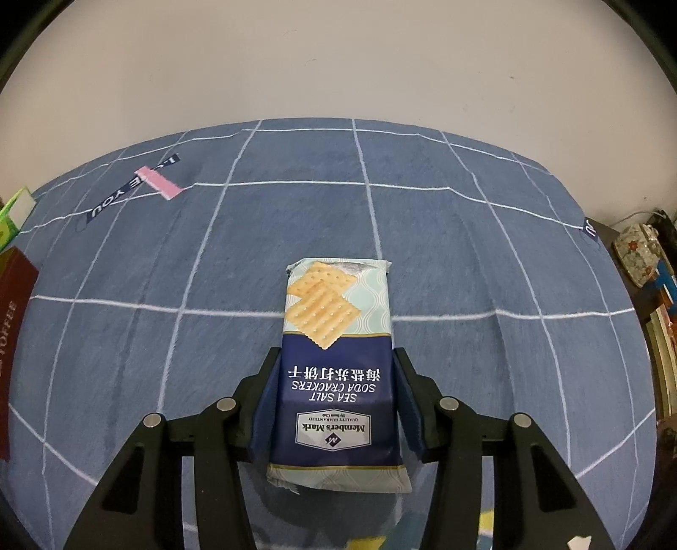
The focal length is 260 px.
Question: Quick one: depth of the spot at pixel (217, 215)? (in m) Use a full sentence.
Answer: The spot at pixel (217, 215) appears at a camera distance of 0.187 meters.

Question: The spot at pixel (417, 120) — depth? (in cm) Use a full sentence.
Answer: The spot at pixel (417, 120) is at a depth of 29.9 centimeters.

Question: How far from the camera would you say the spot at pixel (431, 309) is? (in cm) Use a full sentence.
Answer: The spot at pixel (431, 309) is at a depth of 15.0 centimeters.

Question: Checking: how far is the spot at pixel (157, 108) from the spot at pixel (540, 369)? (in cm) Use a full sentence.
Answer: The distance of the spot at pixel (157, 108) from the spot at pixel (540, 369) is about 54.0 centimeters.

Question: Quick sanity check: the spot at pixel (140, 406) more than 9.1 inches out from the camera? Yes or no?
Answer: no

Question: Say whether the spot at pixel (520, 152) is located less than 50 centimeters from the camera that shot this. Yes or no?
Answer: yes

